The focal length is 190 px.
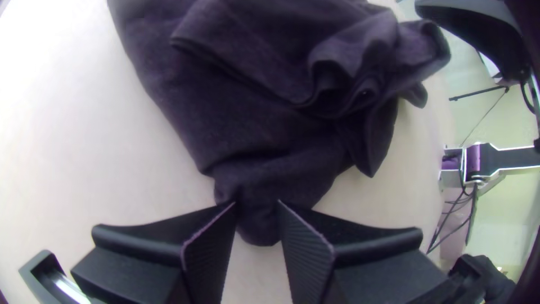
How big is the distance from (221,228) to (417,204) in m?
0.308

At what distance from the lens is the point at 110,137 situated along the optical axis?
10.2 cm

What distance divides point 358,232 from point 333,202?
11.7cm

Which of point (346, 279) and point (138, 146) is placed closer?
point (346, 279)

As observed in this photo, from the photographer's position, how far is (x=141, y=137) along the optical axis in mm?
109

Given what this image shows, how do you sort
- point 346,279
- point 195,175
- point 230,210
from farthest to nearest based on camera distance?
1. point 195,175
2. point 230,210
3. point 346,279

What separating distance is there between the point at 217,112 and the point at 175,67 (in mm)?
36

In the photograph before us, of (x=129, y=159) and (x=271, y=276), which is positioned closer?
(x=129, y=159)

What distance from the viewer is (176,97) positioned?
0.097 m

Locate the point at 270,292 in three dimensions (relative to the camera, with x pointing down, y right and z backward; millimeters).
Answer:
(116, 12, -135)

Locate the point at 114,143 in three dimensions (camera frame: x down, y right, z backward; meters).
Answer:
(-0.008, -0.093, -0.103)

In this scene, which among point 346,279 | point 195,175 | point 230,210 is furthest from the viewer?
point 195,175

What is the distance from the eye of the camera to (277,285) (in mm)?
137

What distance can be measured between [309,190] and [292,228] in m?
0.047

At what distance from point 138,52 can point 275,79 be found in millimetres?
89

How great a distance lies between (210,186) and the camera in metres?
0.124

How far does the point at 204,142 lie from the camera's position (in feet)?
0.344

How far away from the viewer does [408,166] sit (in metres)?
0.209

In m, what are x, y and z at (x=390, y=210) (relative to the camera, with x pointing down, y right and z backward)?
(0.066, 0.163, -0.189)

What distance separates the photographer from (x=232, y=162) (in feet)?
0.358

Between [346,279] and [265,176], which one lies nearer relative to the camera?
[346,279]

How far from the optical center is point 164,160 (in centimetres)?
11.4

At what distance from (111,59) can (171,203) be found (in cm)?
11.6
